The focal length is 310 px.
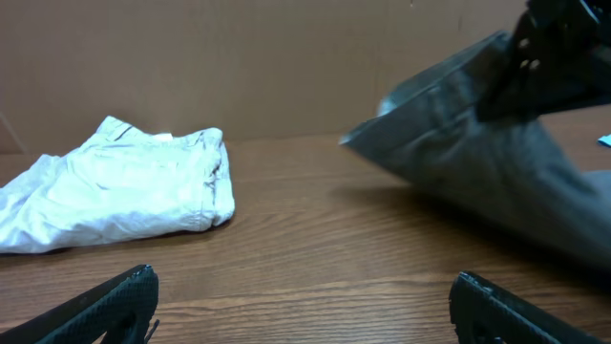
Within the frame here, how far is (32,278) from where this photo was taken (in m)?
0.32

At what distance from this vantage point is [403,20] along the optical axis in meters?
0.53

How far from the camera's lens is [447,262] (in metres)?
0.33

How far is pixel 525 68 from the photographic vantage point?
0.22 metres

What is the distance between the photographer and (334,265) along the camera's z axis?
32.7 cm

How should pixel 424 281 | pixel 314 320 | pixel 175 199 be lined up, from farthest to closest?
pixel 175 199, pixel 424 281, pixel 314 320

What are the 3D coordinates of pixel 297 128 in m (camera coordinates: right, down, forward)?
(-0.018, -0.088, 0.615)

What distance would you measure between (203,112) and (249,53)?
0.14 m

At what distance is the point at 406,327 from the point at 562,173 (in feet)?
0.59

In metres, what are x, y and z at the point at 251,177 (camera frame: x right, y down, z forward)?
(-0.086, 0.006, 0.488)

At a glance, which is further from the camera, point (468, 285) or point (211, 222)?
point (211, 222)

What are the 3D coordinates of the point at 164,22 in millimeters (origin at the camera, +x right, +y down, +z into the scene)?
(-226, -240, 490)

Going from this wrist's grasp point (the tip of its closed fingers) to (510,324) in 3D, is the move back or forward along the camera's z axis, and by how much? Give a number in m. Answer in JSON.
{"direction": "back", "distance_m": 0.026}

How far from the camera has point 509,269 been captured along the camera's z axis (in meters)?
0.32

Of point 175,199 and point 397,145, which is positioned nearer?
point 397,145

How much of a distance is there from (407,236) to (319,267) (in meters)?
0.11

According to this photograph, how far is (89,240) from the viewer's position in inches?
13.49

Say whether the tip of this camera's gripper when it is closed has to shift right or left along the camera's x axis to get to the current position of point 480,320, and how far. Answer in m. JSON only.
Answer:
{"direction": "right", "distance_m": 0.047}

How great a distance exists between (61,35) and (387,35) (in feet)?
1.75

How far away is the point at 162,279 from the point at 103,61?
0.40m

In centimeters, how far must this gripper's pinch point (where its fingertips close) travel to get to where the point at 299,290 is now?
21.8

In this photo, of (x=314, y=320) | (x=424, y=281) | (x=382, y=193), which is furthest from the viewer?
(x=382, y=193)

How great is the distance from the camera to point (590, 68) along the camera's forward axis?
0.558 ft

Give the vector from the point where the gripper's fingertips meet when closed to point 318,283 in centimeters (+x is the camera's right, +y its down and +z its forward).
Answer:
(1.3, 7.5, 21.1)

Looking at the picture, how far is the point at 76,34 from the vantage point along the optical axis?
1.590ft

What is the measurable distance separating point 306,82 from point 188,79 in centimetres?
21.0

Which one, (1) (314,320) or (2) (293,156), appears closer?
(1) (314,320)
